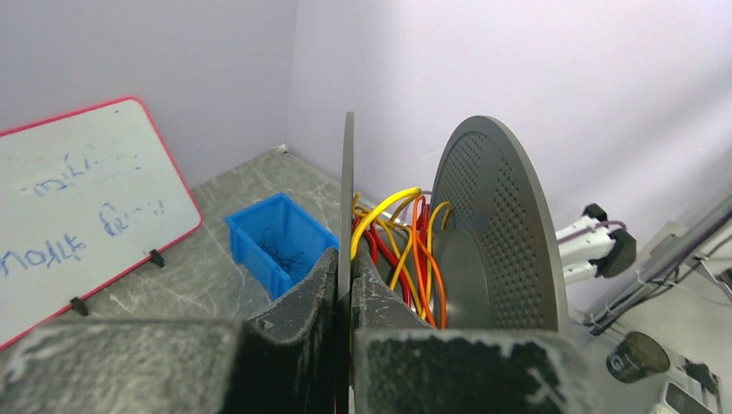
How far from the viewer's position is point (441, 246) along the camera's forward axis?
0.195 m

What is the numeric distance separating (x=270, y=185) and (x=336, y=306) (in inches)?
38.58

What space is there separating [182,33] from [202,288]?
0.520 m

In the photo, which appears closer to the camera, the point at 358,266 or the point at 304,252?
the point at 358,266

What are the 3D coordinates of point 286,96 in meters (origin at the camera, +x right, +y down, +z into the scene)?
(-0.234, -0.336, 1.104)

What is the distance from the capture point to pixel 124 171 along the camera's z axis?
28.17 inches

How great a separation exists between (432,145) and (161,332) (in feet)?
3.062

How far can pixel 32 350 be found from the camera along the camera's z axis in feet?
0.109

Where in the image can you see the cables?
[401, 232]

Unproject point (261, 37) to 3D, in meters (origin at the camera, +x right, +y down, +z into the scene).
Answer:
(-0.255, -0.426, 0.917)

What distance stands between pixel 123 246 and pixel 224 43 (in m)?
0.489

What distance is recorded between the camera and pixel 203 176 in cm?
99.2

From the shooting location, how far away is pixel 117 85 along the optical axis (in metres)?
0.697

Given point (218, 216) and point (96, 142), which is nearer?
point (96, 142)

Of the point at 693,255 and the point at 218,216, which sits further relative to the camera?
the point at 218,216

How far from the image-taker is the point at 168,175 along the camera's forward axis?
0.781 m

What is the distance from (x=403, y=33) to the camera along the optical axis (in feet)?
2.735

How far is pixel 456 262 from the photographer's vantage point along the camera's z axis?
0.185m
